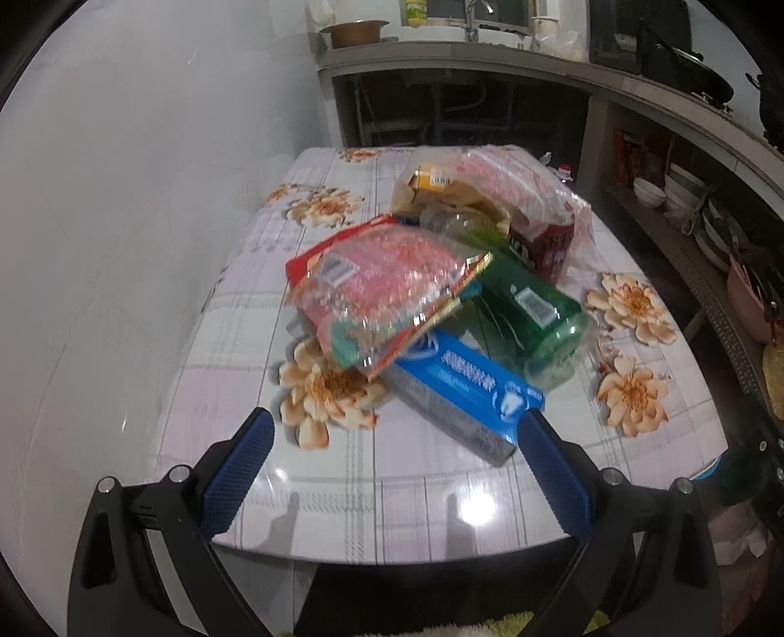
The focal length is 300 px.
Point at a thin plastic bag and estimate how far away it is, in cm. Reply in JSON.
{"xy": [382, 286], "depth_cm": 22.2}
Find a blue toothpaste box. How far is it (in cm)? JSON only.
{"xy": [477, 401], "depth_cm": 18.7}
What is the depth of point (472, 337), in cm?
26.1
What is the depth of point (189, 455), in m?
0.197
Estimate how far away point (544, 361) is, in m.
0.191
